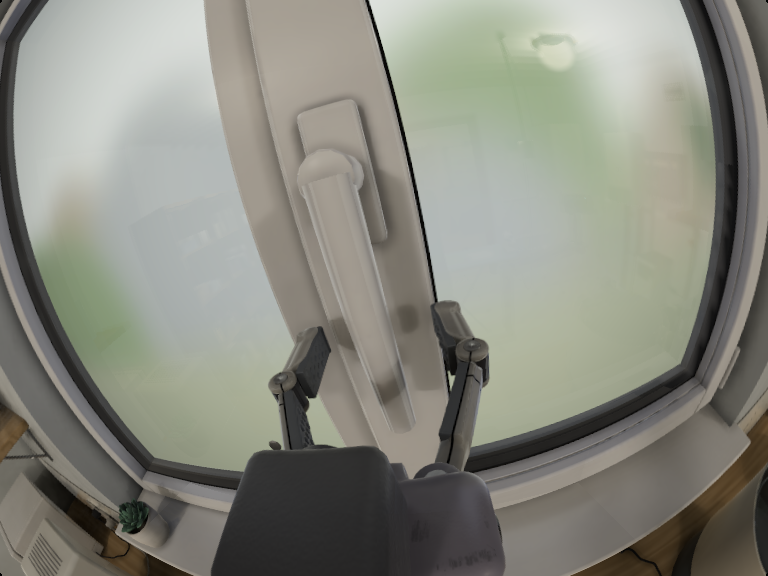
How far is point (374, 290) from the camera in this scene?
0.100 meters

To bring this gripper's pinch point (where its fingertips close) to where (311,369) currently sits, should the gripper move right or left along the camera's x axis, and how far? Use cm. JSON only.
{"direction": "left", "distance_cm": 2.7}

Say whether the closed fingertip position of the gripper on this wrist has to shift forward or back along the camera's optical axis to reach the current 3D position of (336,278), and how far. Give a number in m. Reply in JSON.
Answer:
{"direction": "back", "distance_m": 0.031}

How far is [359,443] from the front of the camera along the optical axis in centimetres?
23.8

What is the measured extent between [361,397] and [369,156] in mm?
148

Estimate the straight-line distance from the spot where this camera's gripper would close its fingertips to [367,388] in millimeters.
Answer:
68

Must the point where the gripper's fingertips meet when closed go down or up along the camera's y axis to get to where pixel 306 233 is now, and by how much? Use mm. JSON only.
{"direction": "up", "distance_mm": 52}

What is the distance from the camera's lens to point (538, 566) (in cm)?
20.2

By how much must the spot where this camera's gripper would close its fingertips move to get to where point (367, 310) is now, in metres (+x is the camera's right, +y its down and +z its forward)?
(-0.003, -0.017, -0.027)

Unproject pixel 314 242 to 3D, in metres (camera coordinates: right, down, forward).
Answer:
(-0.035, -0.023, 0.142)

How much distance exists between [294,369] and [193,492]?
0.510 metres

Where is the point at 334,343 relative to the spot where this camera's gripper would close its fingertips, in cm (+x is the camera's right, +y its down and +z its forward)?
(-3.1, 1.3, 6.5)

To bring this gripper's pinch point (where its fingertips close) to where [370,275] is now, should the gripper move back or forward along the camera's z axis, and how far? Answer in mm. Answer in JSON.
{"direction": "back", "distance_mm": 30}

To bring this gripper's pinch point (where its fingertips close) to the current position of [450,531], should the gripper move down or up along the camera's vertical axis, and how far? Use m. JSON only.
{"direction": "down", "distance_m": 0.017}

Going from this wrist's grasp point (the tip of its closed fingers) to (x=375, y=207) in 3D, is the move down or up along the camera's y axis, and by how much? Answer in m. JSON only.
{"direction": "up", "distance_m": 0.061}

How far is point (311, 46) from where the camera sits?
101 millimetres

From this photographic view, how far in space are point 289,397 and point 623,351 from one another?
40.9cm

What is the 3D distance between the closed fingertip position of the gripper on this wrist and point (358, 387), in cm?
6.8

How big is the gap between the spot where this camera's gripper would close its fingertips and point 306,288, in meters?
0.071

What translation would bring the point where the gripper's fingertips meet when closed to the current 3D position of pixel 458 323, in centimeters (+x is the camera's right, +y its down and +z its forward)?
(3.3, -1.0, -1.5)
